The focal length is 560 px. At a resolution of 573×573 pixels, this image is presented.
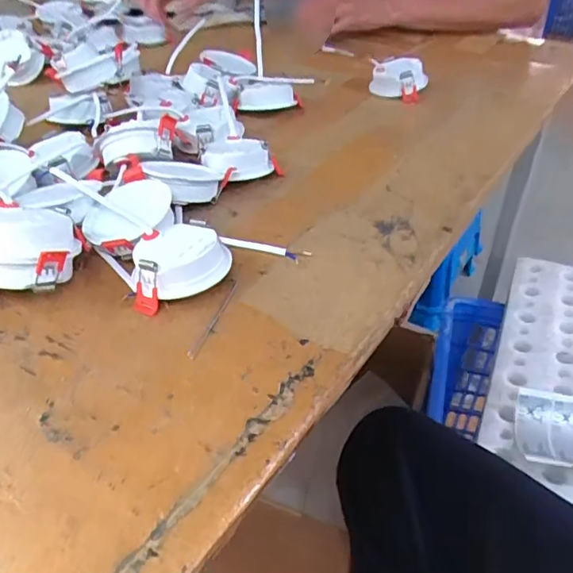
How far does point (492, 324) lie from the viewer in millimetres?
965

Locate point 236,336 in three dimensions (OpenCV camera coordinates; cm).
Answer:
(-3.3, 3.2, 36.0)

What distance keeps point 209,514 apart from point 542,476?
52.5cm

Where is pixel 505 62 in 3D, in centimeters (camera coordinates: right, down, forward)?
(33.5, -34.4, 85.1)

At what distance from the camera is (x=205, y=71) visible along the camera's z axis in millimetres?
648

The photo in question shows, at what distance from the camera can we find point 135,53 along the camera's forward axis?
691mm

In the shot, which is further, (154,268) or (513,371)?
(513,371)

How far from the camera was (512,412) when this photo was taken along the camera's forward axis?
0.726m

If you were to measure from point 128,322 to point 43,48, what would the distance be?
536mm

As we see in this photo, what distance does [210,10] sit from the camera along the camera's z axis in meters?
1.058

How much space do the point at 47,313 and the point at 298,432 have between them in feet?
0.640

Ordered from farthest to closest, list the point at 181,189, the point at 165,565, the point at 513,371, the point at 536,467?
the point at 513,371 > the point at 536,467 > the point at 181,189 > the point at 165,565

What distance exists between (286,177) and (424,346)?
582mm

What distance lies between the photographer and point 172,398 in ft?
1.058

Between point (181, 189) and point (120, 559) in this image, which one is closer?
point (120, 559)

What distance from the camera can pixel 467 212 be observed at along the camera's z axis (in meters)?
0.483

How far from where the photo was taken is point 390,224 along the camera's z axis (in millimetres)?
466

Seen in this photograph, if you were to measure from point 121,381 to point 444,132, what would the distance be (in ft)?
1.541

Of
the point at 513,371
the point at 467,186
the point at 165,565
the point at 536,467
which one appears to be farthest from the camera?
the point at 513,371

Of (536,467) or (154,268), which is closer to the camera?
(154,268)

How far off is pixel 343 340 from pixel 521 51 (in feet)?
2.442

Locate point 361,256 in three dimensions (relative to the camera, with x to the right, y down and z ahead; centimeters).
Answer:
(5.8, -2.3, 42.7)

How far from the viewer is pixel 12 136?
52.9 centimetres
